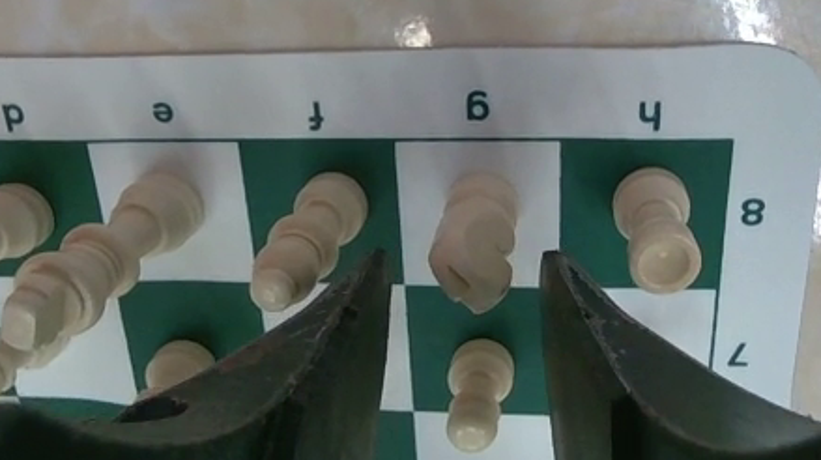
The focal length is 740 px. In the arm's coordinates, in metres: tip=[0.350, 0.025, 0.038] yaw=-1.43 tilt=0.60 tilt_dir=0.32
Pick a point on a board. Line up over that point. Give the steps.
Board: pixel (561, 120)
Spot straight below the gripper: (465, 268)
Gap right in the image ≈ 0.018 m
Gap up in the image ≈ 0.027 m
Image right, in the arm's axes = (cos(yaw), sin(yaw)) = (cos(-1.43), sin(-1.43)) = (0.140, -0.990)
Image up, in the arm's axes = (-sin(yaw), cos(yaw)) = (0.990, 0.140)
Move = gap right * image right + gap up * image up = 0.018 * (0.140, -0.990) + 0.027 * (0.990, 0.140) = (0.029, -0.014) m
Goal = tip + move = (0.350, 0.025) + (0.029, -0.014) = (0.379, 0.011) m
Distance to move = sqrt(0.029^2 + (-0.014)^2) = 0.032 m
Already lined up (within 0.02 m)? 0.032 >= 0.02, so no
